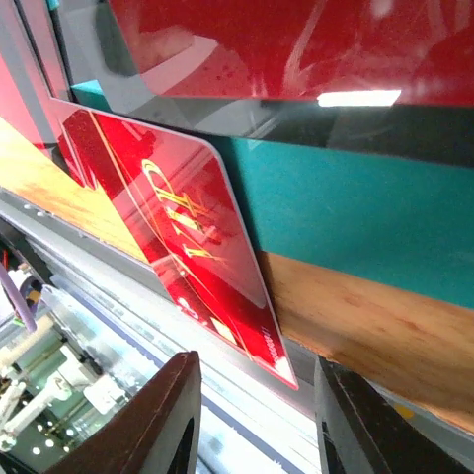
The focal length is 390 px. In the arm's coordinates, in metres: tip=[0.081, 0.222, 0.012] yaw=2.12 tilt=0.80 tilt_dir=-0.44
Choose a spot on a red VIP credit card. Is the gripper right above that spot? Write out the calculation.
Red VIP credit card: pixel (163, 178)
Spot straight below the gripper: (276, 350)
Error right in the picture ≈ -0.029 m
Error up in the picture ≈ 0.043 m
Picture right, in the arm's axes = (cos(yaw), sin(yaw)) = (cos(2.12), sin(2.12)) = (-0.522, 0.853)
Picture up, in the arm's axes = (-sin(yaw), cos(yaw)) = (-0.853, -0.522)
Move = error right × picture right + error up × picture up = -0.029 × (-0.522, 0.853) + 0.043 × (-0.853, -0.522) = (-0.022, -0.047) m
Target = tip + move = (0.081, 0.222) + (-0.022, -0.047) = (0.059, 0.175) m
Distance to move = √((-0.022)² + (-0.047)²) = 0.052 m
Lined up (within 0.02 m)? 0.052 ≥ 0.02, so no
